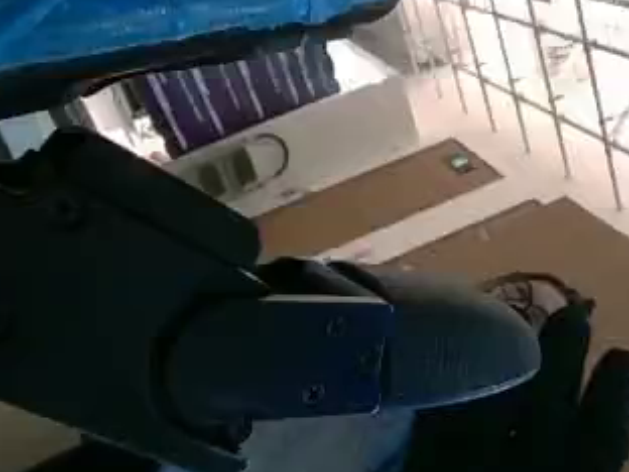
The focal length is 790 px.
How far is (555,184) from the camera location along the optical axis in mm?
3759

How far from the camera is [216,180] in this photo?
464.2 centimetres

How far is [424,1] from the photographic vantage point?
5155mm

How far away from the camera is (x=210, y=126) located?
4.674ft

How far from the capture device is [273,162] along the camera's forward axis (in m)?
4.657

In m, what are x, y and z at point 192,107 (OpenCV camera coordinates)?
(-0.212, -0.227, 1.406)

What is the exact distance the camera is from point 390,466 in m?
1.353

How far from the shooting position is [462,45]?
491.2 cm

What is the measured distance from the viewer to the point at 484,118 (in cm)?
478.7

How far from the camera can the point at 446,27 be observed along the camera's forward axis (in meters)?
5.012
